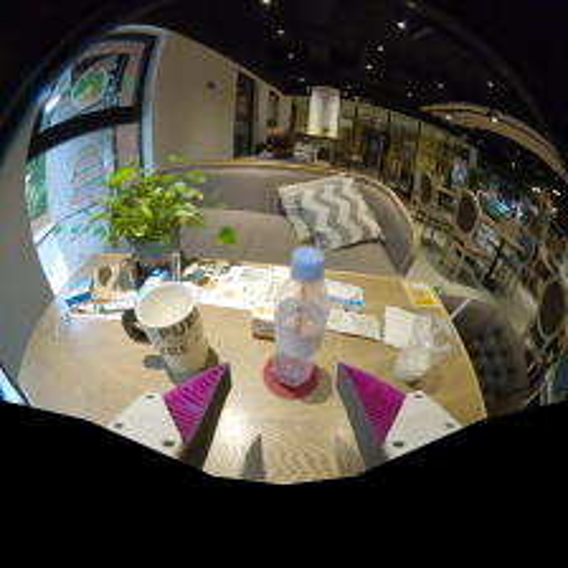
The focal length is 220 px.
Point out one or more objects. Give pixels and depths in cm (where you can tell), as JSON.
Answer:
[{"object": "water bottle", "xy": [300, 315]}, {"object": "red coaster", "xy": [285, 391], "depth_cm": 31.4}, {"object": "desk", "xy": [102, 368]}, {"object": "mug", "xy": [171, 320]}]

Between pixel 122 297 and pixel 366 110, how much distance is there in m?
6.371

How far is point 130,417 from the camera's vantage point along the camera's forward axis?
0.065m

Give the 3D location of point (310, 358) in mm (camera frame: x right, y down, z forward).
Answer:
(33, 98, 274)

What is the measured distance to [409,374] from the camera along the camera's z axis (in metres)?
0.314

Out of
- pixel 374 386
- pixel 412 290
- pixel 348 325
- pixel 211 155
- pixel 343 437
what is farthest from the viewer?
pixel 211 155

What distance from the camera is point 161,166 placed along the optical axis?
148.7cm

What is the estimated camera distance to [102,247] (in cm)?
112.9

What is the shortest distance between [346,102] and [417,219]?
374.5 cm

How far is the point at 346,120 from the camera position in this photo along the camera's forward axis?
441.4 centimetres

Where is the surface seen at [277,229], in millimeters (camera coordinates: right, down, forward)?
(-44, -304, 1239)

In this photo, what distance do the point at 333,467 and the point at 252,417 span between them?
143 mm

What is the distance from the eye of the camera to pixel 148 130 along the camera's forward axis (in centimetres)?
117.4

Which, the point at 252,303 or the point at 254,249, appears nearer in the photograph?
the point at 252,303

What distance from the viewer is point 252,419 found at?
0.898 ft

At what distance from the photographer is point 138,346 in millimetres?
341

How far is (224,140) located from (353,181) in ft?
7.702

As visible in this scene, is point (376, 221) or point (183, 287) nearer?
point (183, 287)
